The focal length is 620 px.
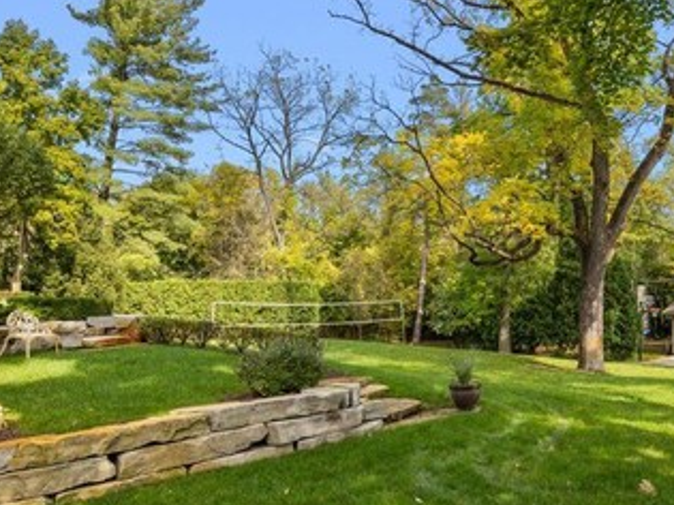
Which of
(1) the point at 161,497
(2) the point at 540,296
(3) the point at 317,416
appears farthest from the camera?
(2) the point at 540,296

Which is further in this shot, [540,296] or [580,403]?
[540,296]

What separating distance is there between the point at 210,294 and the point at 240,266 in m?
12.3

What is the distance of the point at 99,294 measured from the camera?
2314 cm

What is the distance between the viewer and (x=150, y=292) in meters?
18.8

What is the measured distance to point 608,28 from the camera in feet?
23.0

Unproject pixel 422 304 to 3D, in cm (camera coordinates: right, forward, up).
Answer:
(343, 2360, -205)

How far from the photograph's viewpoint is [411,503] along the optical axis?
13.8 ft

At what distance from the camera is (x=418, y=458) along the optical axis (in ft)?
16.9

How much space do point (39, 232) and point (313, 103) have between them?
12524mm

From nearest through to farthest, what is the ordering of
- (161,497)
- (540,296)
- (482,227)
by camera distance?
(161,497) < (482,227) < (540,296)

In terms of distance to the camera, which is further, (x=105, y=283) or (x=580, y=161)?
(x=105, y=283)

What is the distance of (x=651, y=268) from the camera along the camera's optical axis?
2716 centimetres

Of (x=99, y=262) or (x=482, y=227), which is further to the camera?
(x=99, y=262)

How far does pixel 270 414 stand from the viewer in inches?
216

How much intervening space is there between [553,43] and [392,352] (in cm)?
707

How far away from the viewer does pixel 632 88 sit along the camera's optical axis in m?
9.65

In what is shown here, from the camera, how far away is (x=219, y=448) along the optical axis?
5.16 meters

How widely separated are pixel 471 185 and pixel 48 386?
13.2 meters

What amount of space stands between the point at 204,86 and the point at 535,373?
23481mm

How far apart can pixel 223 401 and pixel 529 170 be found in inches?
402

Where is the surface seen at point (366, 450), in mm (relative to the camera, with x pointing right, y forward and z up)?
(294, 5389, -1743)

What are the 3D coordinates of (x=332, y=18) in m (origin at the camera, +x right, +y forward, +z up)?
(0.04, 12.59, 4.58)
